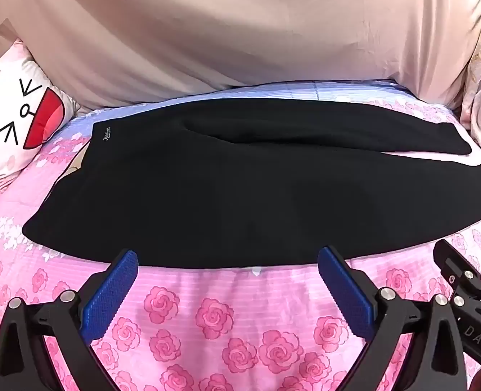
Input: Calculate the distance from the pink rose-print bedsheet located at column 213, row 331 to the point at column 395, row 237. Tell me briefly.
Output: Straight line: 22 cm.
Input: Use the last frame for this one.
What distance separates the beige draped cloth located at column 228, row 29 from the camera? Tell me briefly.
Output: About 33 cm from the camera.
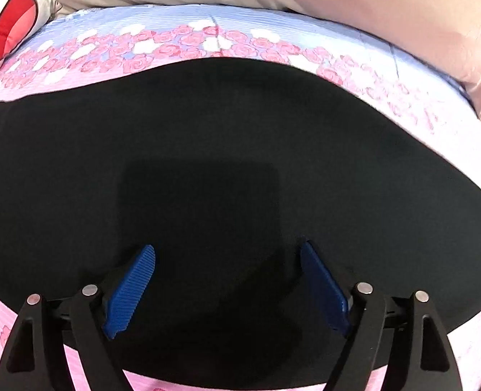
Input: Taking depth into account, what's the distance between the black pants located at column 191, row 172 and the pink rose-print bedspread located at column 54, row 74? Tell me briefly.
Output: About 26 cm.
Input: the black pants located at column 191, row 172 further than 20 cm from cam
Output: No.
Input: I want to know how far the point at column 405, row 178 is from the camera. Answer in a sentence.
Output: I'd say 16 cm.
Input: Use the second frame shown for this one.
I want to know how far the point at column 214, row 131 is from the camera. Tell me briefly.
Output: Roughly 14 cm from the viewpoint.
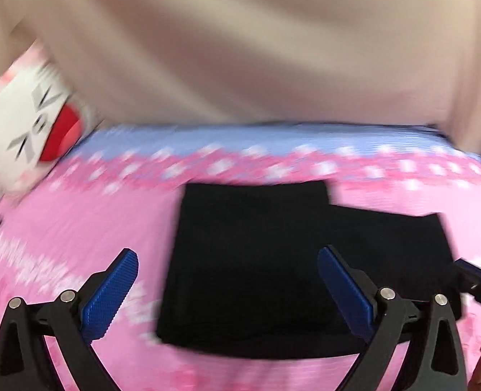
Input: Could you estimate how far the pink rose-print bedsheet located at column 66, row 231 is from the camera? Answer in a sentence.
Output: It's roughly 30 cm from the lens.
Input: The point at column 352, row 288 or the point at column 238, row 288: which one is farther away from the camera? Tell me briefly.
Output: the point at column 238, row 288
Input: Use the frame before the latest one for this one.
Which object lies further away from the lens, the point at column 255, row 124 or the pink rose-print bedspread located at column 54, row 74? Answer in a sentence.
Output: The pink rose-print bedspread located at column 54, row 74 sits farther back.
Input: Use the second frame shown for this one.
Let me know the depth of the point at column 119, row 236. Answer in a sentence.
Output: It's 11 cm away.
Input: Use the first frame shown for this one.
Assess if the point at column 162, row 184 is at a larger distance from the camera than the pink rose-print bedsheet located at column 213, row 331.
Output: Yes.
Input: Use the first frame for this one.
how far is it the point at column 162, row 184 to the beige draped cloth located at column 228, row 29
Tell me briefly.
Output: Straight line: 31 cm.
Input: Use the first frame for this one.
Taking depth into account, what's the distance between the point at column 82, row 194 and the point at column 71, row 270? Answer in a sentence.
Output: I'd say 12 cm.
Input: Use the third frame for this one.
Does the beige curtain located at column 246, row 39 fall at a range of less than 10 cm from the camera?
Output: No.
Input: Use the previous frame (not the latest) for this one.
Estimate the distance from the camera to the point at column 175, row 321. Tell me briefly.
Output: Approximately 10 cm.
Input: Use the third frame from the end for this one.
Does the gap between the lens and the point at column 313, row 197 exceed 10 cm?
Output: Yes.
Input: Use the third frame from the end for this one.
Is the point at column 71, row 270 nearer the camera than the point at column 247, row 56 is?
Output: Yes.
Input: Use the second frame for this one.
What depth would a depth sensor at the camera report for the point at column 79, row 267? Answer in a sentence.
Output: I'd estimate 10 cm.
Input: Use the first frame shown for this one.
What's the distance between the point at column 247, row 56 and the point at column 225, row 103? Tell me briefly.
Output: Around 13 cm.
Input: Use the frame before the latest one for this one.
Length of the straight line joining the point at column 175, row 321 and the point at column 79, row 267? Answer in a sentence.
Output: I get 6 cm.
